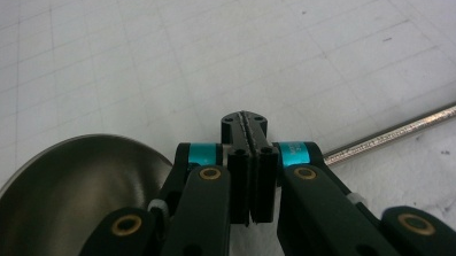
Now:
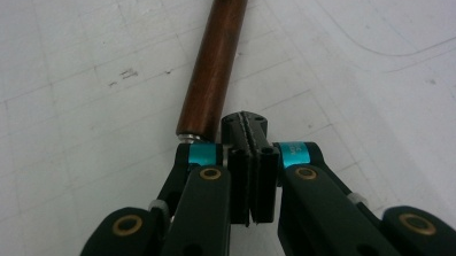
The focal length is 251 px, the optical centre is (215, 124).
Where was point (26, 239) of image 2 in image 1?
[134, 55]
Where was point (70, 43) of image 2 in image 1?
out of view
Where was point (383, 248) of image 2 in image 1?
on the gripper
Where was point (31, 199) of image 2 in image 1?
[135, 34]
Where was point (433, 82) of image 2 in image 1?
out of view
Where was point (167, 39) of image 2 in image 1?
out of view
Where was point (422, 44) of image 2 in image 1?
out of view
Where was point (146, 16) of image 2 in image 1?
out of view
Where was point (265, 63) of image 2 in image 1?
out of view
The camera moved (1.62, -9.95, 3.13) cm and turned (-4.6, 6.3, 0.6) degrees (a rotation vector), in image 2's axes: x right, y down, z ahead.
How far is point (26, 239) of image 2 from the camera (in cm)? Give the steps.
Match in image 1: (134, 55)
Lens distortion: small
With the camera's turn undone = (134, 55) rotated by (4.6, -6.3, -0.6) degrees = (99, 30)
Parallax in y = 30 - 239 = -209 px
Pixels from centre = 30 - 124 = -94 px
Depth = (focal length * move down - pixels from centre * move ahead) / parallax = (251 * (-9.95) - (-94) * 3.13) / (-209) = (-2497.45 - (-294.22)) / (-209) = -2203.23 / (-209) = 10.5 cm
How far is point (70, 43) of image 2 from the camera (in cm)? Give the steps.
Match in image 1: out of view, so can't triangulate
Estimated depth ~ 13.8 cm
